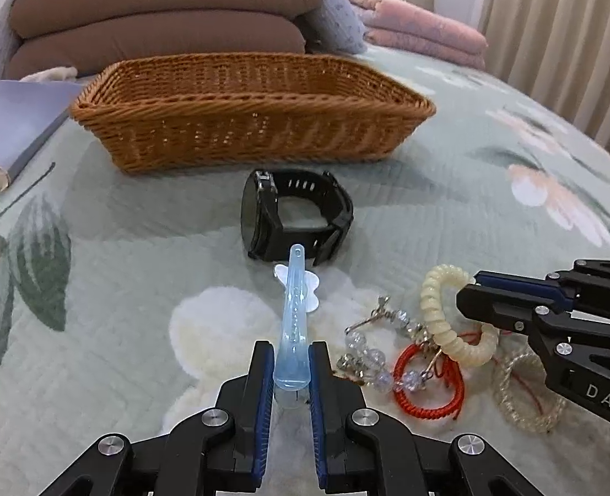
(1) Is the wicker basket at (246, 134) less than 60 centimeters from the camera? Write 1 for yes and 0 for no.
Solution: 1
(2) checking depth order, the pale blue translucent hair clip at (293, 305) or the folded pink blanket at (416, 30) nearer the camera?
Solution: The pale blue translucent hair clip is the nearer one.
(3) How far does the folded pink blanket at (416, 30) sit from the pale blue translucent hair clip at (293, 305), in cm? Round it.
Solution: ~140 centimeters
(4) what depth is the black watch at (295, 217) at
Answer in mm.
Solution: Estimated at 217 millimeters.
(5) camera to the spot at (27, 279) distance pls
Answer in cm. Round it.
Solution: It's about 15 centimeters away.
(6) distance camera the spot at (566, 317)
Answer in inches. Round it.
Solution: 4 inches, roughly.
